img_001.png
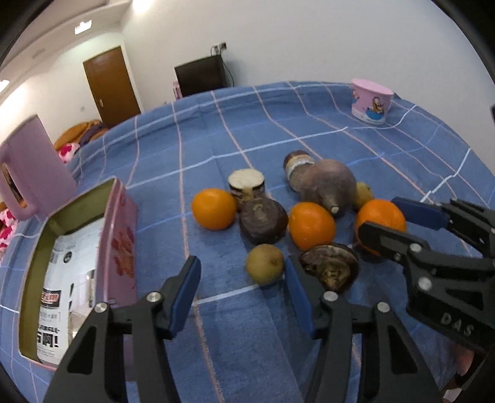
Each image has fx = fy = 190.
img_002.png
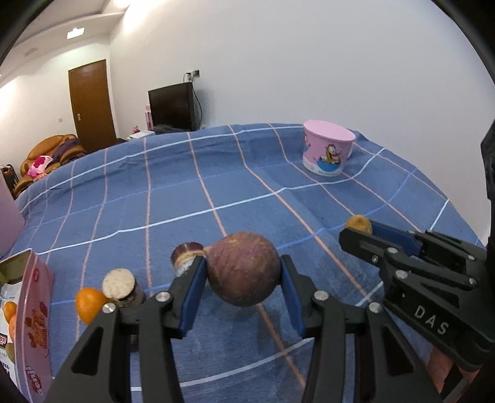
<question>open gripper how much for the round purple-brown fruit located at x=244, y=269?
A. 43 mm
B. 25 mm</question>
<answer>A</answer>
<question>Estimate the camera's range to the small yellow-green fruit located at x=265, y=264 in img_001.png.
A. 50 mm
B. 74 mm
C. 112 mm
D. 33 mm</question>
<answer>C</answer>
